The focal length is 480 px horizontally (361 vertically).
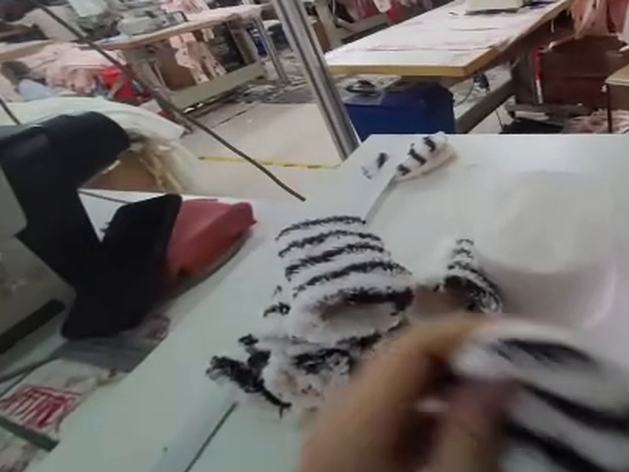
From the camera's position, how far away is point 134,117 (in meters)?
1.896

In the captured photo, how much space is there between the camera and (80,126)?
1.825 feet

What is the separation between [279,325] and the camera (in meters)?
0.302

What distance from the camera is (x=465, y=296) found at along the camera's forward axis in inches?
12.02

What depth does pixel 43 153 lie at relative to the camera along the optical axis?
0.538m

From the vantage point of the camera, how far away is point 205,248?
0.562 meters

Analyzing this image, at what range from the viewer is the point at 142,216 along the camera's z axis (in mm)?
596

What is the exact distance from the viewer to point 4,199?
500mm

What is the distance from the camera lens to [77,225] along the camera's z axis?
582mm
